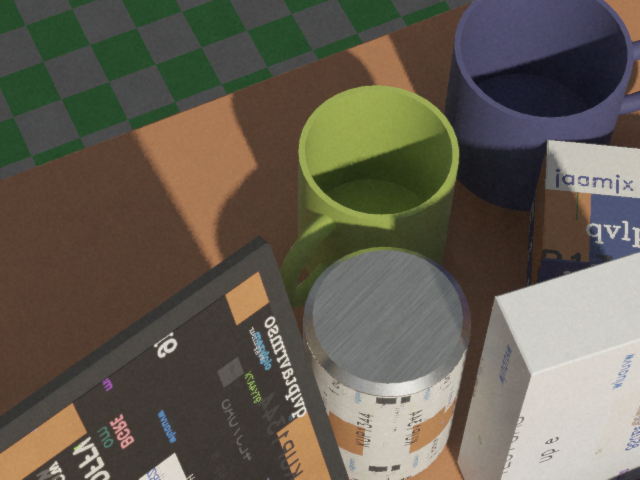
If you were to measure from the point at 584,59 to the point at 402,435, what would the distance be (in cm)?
25.4

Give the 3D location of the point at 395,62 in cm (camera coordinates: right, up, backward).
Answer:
(4.2, 10.0, -92.8)

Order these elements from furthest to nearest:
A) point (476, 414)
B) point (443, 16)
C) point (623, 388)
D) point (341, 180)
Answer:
point (443, 16), point (341, 180), point (476, 414), point (623, 388)

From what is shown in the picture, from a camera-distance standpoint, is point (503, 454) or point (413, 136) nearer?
point (503, 454)

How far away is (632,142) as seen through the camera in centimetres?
90.4

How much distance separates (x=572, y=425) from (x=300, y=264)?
0.156 metres

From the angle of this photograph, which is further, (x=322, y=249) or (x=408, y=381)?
(x=322, y=249)

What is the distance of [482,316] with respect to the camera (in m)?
0.848

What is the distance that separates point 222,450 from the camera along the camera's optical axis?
2.270 ft

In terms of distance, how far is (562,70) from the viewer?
2.977ft

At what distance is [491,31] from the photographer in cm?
87.8

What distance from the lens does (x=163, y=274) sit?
2.815 feet

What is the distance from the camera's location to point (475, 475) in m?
0.778

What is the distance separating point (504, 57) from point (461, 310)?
0.739ft

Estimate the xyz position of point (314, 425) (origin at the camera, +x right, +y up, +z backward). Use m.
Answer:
(-0.002, -0.081, -0.723)

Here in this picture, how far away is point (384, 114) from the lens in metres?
0.831

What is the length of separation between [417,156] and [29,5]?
124.1 centimetres

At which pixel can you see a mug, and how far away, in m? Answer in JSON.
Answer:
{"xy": [371, 174], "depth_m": 0.880}
